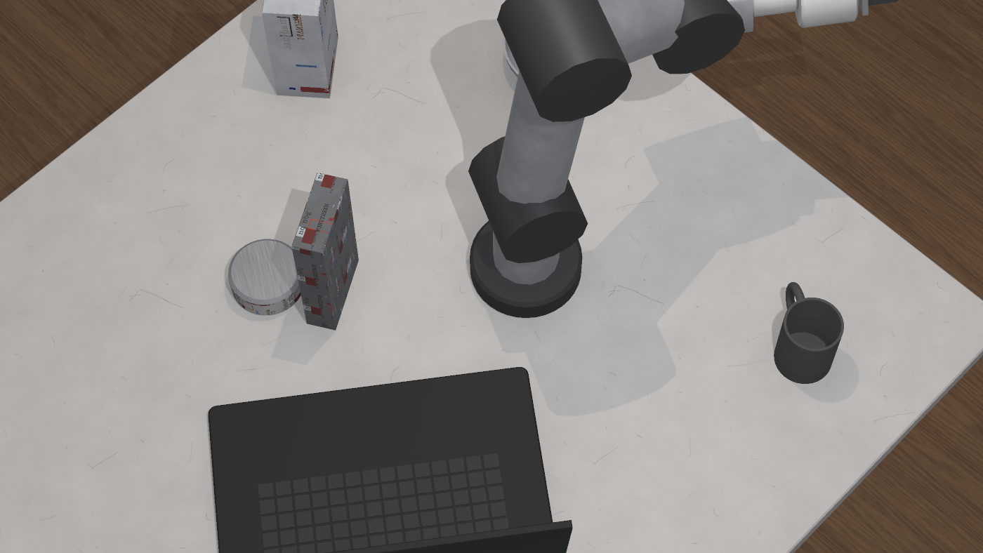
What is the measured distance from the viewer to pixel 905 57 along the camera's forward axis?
3.483 meters

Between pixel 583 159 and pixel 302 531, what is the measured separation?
569mm

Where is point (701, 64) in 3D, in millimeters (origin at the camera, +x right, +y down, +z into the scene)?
(219, -221, 2012)

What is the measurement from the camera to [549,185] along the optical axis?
2.006 m

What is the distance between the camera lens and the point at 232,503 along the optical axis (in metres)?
2.091

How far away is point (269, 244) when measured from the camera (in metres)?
2.214

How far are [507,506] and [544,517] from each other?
0.042m

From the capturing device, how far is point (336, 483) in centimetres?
210.0

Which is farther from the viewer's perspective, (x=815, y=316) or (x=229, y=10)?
(x=229, y=10)

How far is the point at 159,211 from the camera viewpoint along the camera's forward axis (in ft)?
7.466

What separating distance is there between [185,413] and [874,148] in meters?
1.646

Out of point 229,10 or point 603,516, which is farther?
point 229,10

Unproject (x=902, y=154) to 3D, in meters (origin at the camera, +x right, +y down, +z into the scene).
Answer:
(0.722, -0.215, 3.388)

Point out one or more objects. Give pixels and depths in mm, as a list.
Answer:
- box (301, 45): 2253 mm
- can (264, 277): 2194 mm

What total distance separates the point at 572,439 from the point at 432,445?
0.509ft

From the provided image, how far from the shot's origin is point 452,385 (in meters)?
2.156

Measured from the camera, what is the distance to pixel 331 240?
2.065 meters

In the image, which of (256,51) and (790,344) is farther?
(256,51)
